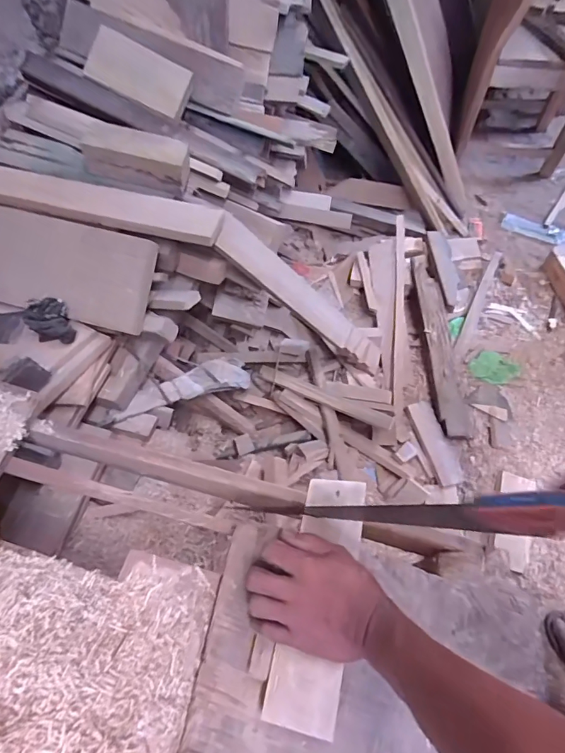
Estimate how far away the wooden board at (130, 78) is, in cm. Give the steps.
Opposite edges: (90, 47), (188, 100)
True span ≈ 24.6 cm
Apparent span = √((188 − 90)² + (100 − 47)²) = 111 px
Focal length ≈ 420 px
Distance = focal length × true span ÷ apparent span = 420 × 24.6 ÷ 111 = 93.1 cm
